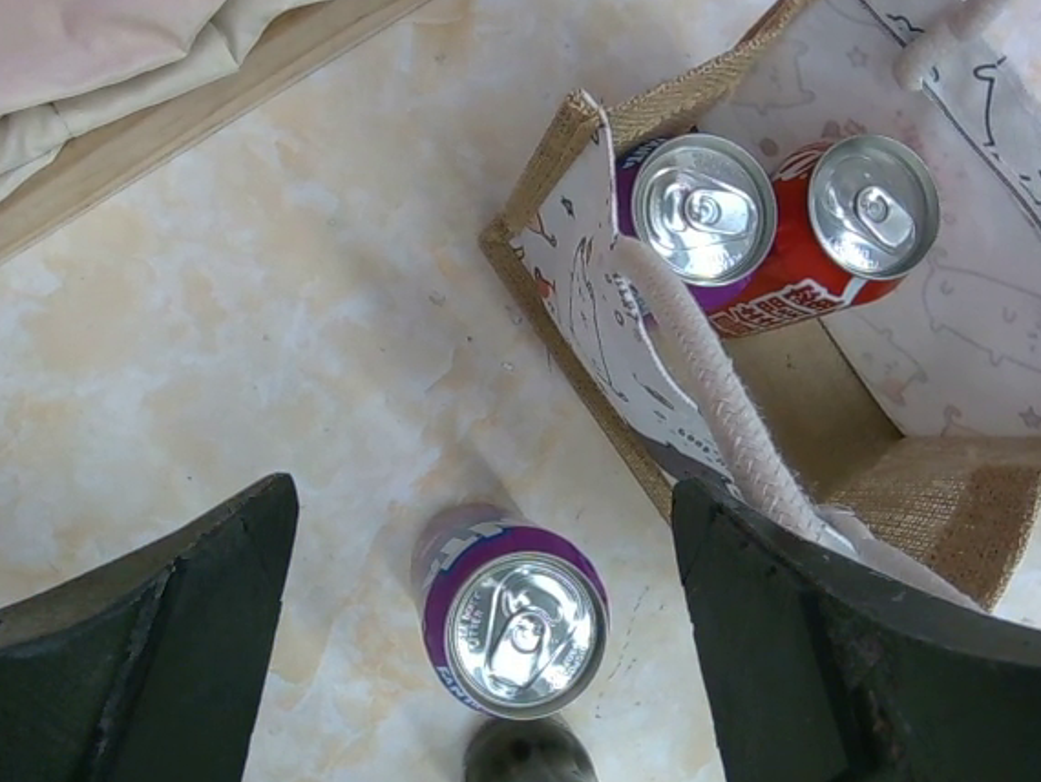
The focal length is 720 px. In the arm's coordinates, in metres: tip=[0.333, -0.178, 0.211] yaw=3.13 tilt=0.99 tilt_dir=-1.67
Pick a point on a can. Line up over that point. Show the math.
Can: pixel (514, 605)
Spot straight below the gripper: (441, 491)
Gap right in the image ≈ 0.018 m
Gap up in the image ≈ -0.036 m
Image right, in the arm's axes = (cos(yaw), sin(yaw)) = (cos(3.13), sin(3.13)) = (-1.000, 0.012)
Image up, in the arm's axes = (-sin(yaw), cos(yaw)) = (-0.012, -1.000)
Move = gap right × image right + gap up × image up = 0.018 × (-1.000, 0.012) + (-0.036) × (-0.012, -1.000) = (-0.018, 0.036) m
Target = tip + move = (0.333, -0.178) + (-0.018, 0.036) = (0.315, -0.142) m
Length of the move = √((-0.018)² + 0.036²) = 0.040 m
Lined up already (within 0.02 m)? 0.040 ≥ 0.02, so no
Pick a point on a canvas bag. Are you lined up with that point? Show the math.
Canvas bag: pixel (948, 499)
Spot straight below the gripper: (441, 491)
Gap right in the image ≈ 0.179 m
Gap up in the image ≈ -0.004 m
Image right, in the arm's axes = (cos(yaw), sin(yaw)) = (cos(3.13), sin(3.13)) = (-1.000, 0.012)
Image up, in the arm's axes = (-sin(yaw), cos(yaw)) = (-0.012, -1.000)
Move = gap right × image right + gap up × image up = 0.179 × (-1.000, 0.012) + (-0.004) × (-0.012, -1.000) = (-0.179, 0.006) m
Target = tip + move = (0.333, -0.178) + (-0.179, 0.006) = (0.154, -0.172) m
Length of the move = √((-0.179)² + 0.006²) = 0.179 m
Lined up (within 0.02 m)? 0.179 ≥ 0.02, so no
